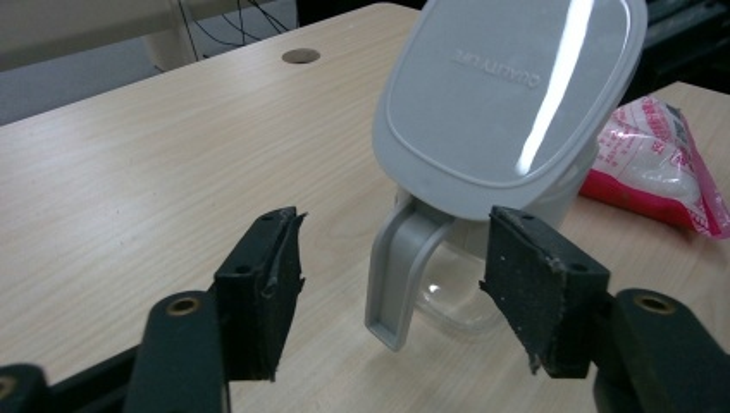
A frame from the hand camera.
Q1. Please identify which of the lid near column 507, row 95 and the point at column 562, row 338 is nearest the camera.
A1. The point at column 562, row 338

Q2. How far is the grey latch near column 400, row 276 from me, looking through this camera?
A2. 14.6 cm

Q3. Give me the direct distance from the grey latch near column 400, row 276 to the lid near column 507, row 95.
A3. 7.8 cm

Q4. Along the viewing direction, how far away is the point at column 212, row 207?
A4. 27.9 cm

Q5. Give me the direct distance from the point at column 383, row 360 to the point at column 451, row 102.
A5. 13.5 cm

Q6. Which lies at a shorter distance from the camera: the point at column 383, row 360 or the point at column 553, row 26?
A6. The point at column 553, row 26

